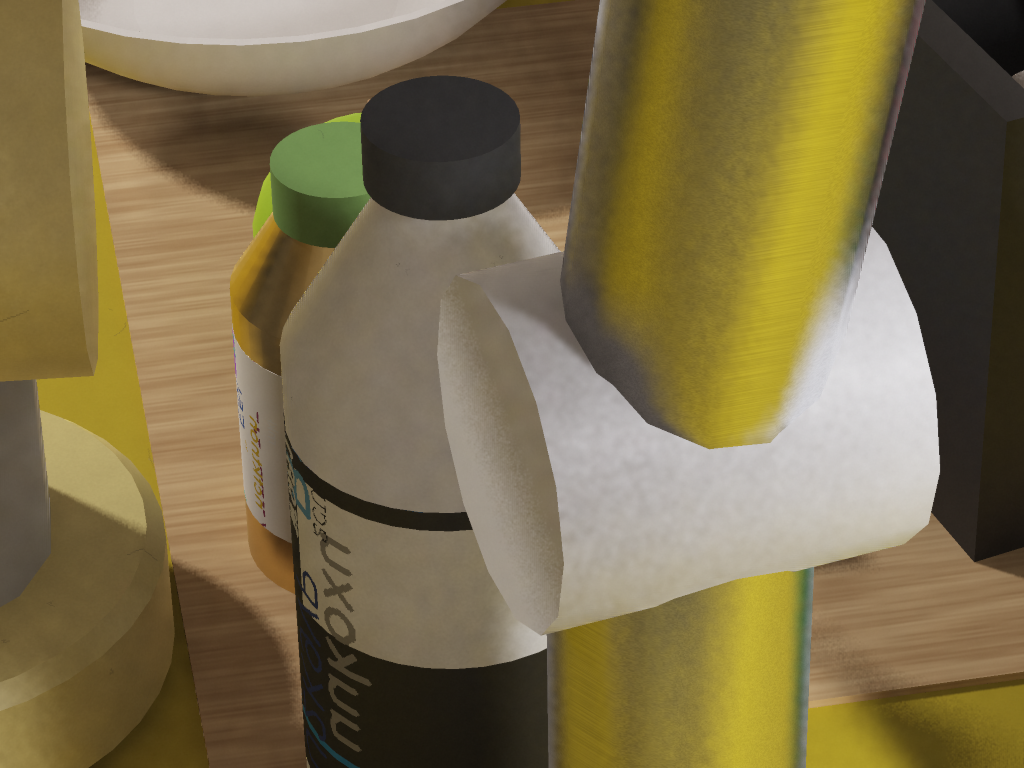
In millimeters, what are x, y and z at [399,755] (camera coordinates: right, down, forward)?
(-23, 75, 768)

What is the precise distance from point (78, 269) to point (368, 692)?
103 mm

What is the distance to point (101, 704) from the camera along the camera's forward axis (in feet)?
2.669

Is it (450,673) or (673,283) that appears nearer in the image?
(673,283)

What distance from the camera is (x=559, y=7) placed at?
1.072 metres

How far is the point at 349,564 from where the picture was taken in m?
0.744

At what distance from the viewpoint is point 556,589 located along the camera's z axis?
594 mm

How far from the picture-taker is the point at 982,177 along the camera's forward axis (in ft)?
2.685

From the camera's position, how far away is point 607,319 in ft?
1.885

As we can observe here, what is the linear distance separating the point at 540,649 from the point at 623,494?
17.4 centimetres

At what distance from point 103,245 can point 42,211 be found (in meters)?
0.251

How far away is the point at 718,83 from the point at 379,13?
0.546 meters

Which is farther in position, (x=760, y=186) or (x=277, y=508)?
(x=277, y=508)

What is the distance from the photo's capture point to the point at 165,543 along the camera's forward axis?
837mm

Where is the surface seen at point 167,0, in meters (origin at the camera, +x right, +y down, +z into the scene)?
(-0.097, -0.108, 1.071)

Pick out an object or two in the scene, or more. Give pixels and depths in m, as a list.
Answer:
- bottle (384,458): 0.723 m

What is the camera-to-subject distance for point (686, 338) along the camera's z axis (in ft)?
1.864

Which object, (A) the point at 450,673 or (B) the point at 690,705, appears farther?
(A) the point at 450,673
